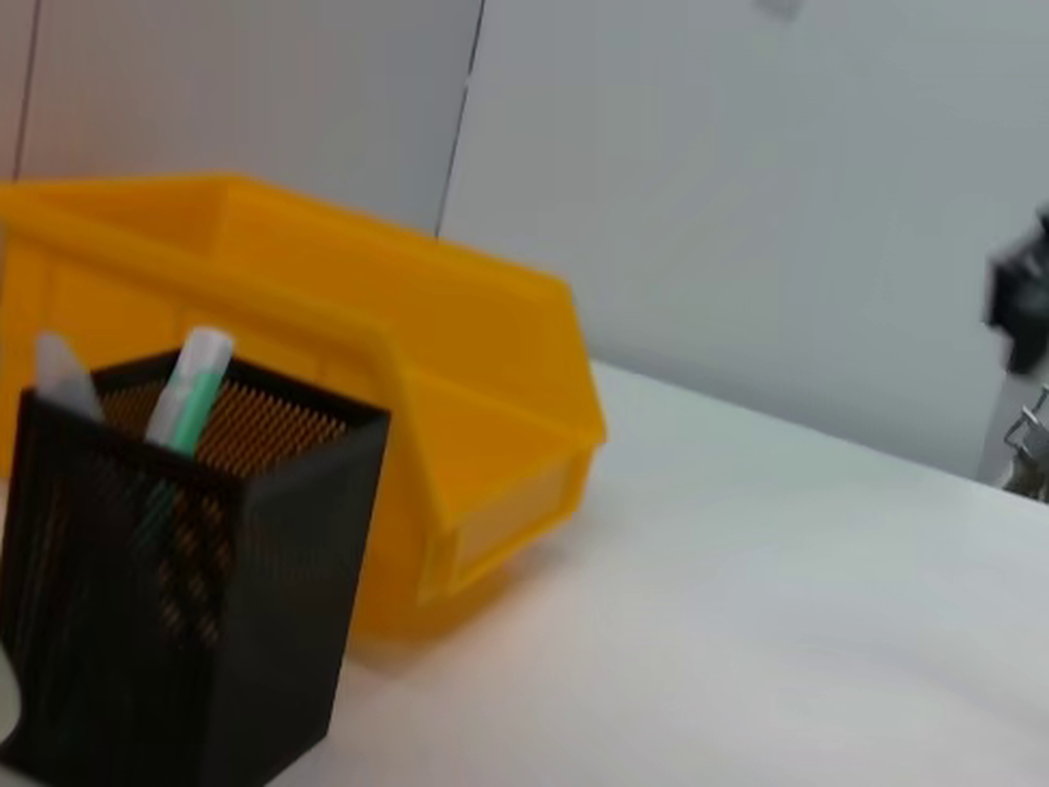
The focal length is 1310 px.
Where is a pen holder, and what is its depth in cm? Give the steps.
Pixel: (170, 581)
Endpoints: (2, 556), (353, 602)
Size in the image = √((353 - 2)² + (602 - 556)²) = 354 px
Physical size ≈ 9.7 cm
Distance from the camera = focal length · physical size / size in the image = 1310 · 9.7 / 354 = 35.9 cm
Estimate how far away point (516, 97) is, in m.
0.91
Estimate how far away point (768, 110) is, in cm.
86.7
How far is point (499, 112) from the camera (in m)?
0.91
